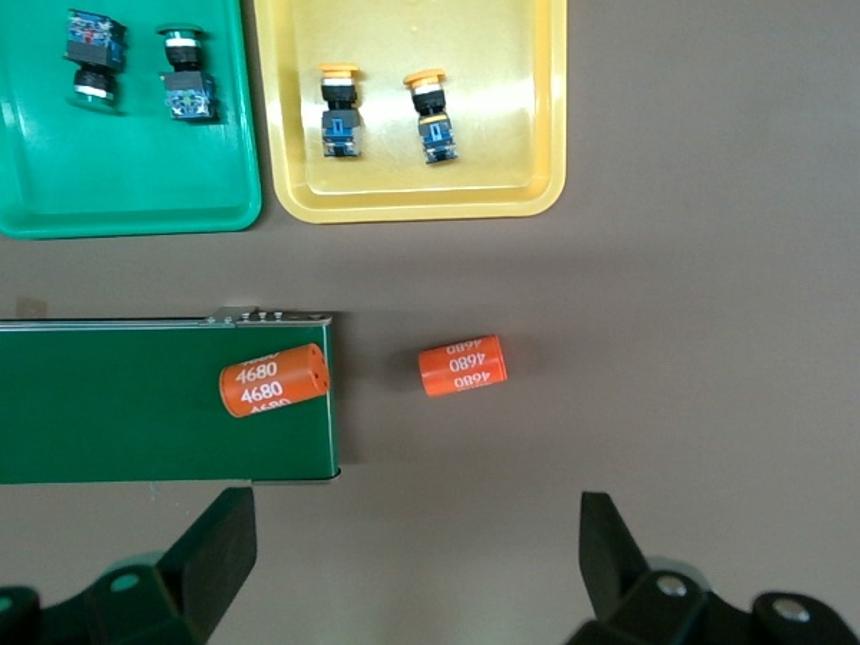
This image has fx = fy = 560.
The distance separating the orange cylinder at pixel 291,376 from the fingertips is 340 millimeters.
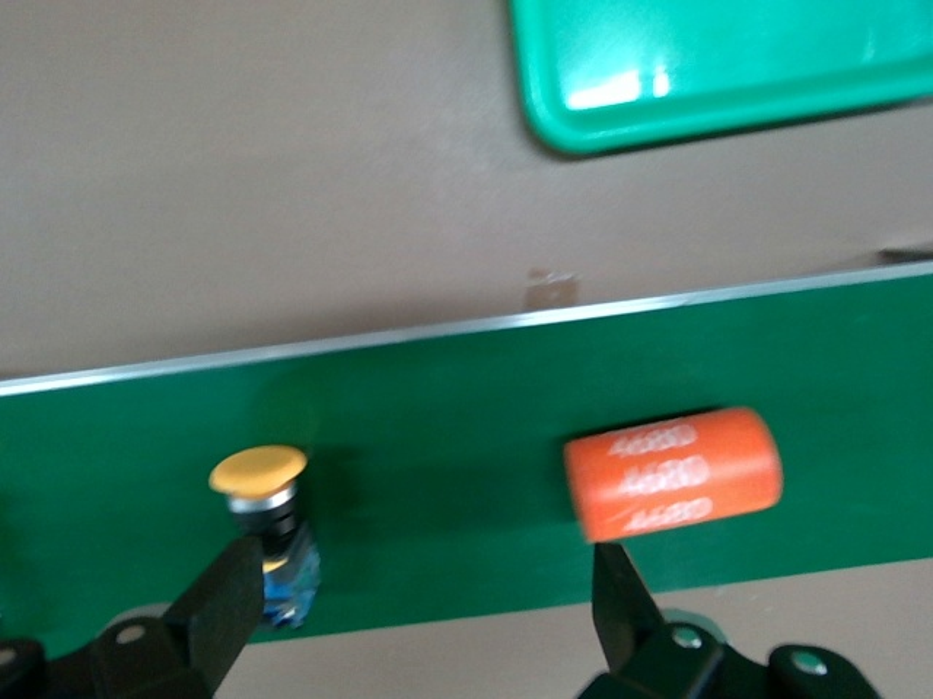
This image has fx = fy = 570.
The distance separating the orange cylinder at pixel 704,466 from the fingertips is 128 millimeters.
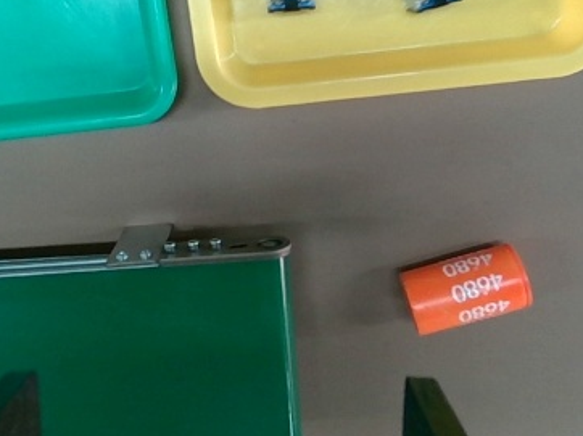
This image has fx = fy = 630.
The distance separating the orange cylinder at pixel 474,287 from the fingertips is 298 millimeters.
